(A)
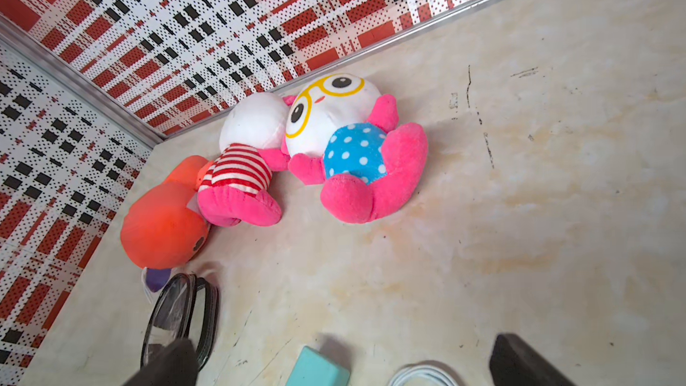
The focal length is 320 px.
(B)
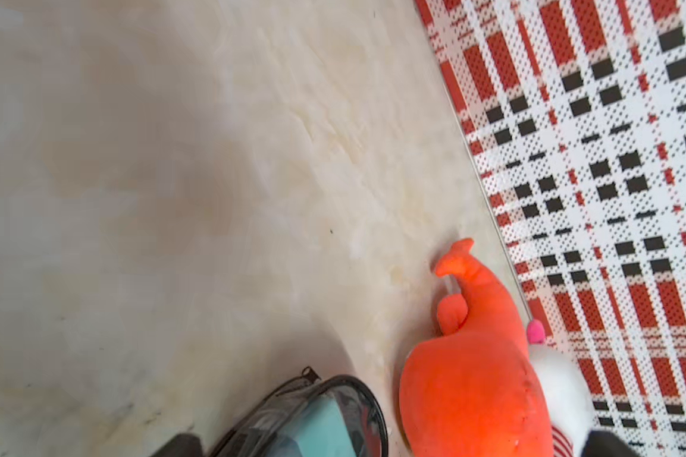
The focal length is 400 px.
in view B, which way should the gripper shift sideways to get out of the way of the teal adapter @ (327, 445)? right
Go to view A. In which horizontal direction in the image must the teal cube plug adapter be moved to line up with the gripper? right
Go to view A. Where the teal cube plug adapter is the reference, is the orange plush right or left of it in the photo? left
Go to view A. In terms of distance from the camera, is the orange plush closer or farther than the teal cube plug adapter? farther
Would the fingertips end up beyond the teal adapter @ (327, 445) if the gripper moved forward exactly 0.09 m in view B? yes
